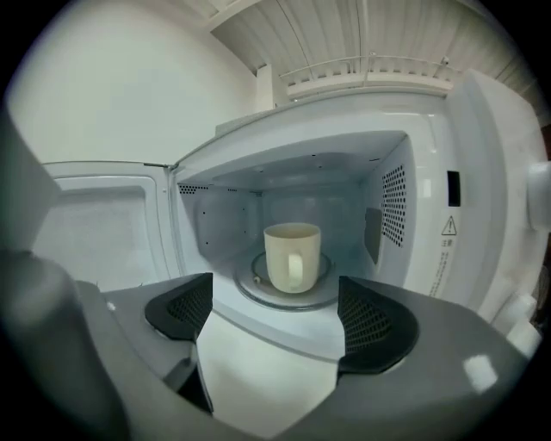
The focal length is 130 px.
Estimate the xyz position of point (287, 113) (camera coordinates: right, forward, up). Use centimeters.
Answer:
(0.8, 7.8, 7.5)

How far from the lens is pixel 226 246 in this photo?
279mm

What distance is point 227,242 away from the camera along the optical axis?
282 mm

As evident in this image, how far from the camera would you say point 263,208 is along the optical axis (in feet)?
1.261

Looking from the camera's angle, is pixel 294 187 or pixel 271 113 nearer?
pixel 271 113

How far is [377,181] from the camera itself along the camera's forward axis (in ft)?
0.417

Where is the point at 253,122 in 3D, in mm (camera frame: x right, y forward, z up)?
(-18, 91, 78)

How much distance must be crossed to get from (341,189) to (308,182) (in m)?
0.079

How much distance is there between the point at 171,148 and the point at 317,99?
80.1 cm

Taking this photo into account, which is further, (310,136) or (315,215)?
(315,215)

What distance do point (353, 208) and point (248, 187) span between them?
0.837 feet

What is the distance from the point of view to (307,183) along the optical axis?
0.994 feet

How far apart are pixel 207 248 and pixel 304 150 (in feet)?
0.762

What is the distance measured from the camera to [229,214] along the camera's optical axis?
0.286m

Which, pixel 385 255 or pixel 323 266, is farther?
pixel 323 266

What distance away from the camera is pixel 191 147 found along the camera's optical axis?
63.4cm

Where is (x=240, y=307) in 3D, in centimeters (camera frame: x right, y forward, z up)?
(-4.5, 14.5, -11.4)

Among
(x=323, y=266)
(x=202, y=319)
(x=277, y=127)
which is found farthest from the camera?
(x=323, y=266)

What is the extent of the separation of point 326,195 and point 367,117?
254mm

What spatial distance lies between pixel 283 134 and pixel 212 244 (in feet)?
0.765

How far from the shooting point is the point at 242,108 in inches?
39.65

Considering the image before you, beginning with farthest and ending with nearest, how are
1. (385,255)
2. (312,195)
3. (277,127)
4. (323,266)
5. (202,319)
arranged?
(312,195), (323,266), (385,255), (277,127), (202,319)

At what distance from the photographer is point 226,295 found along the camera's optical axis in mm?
167
